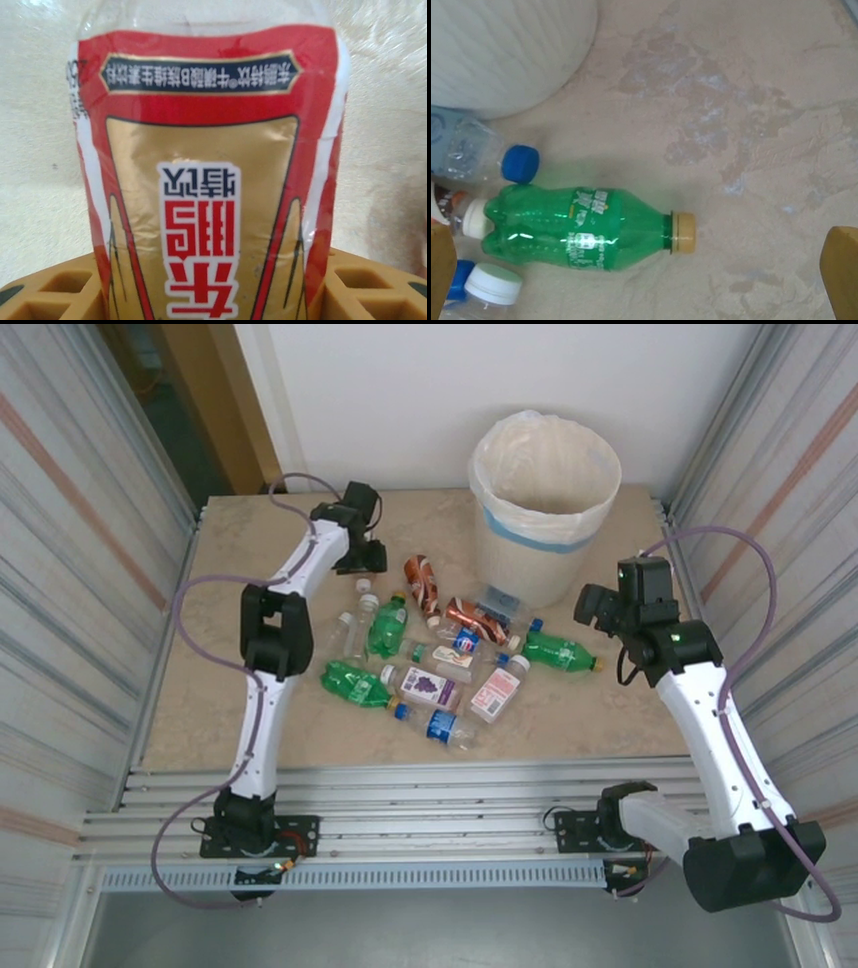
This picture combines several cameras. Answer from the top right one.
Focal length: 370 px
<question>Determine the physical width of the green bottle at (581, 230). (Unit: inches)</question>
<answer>2.3 in</answer>
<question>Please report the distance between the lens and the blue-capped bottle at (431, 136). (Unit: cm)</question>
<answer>I'd say 30.3 cm.</answer>
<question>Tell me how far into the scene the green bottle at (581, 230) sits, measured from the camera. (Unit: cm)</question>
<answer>The green bottle at (581, 230) sits about 26.0 cm away.</answer>
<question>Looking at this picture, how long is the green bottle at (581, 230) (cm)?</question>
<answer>Around 13.8 cm long.</answer>
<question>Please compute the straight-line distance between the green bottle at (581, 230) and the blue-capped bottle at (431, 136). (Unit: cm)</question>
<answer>15.1 cm or so.</answer>
